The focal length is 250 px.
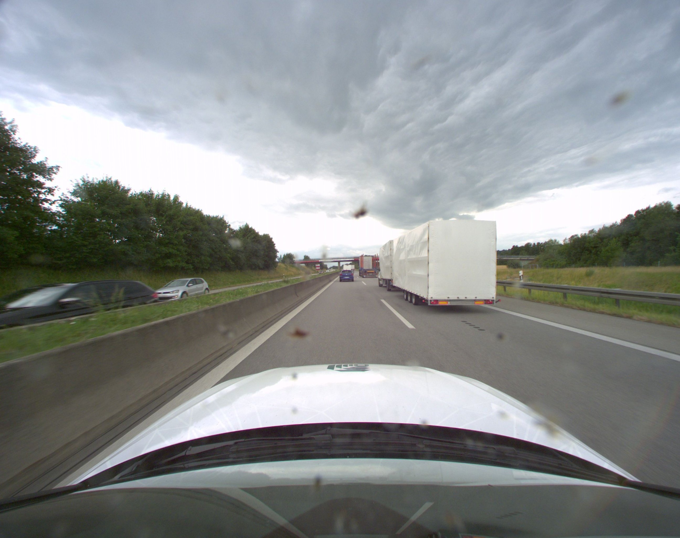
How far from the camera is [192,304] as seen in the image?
5.87 metres

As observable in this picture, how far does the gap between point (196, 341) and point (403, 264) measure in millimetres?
9282

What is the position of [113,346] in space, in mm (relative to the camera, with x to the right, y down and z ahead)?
(-2555, 855, 2809)

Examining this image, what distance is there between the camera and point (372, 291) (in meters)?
17.1

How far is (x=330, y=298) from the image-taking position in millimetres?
13467

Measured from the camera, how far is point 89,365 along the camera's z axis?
99.9 inches

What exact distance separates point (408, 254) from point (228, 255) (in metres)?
40.6

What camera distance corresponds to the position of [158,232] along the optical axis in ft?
100

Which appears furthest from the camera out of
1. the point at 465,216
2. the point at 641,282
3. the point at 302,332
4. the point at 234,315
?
the point at 641,282

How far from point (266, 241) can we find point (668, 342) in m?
66.2

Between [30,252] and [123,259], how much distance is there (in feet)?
23.6

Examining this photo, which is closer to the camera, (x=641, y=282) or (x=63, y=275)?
(x=63, y=275)

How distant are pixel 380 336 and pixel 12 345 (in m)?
5.34

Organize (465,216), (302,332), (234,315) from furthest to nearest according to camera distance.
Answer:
(465,216) → (302,332) → (234,315)

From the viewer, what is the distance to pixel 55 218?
19179 millimetres

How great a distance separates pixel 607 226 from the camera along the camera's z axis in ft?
223

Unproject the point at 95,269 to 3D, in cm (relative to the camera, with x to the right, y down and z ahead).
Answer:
(-2331, 15, 2380)

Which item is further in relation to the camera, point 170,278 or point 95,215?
point 170,278

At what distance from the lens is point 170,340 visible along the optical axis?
12.1 feet

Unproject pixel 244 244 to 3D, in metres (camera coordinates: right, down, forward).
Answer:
(-19.85, -4.48, 50.45)

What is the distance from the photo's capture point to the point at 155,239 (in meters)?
29.9

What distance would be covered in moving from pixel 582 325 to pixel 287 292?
30.7 feet

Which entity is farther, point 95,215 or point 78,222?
point 95,215
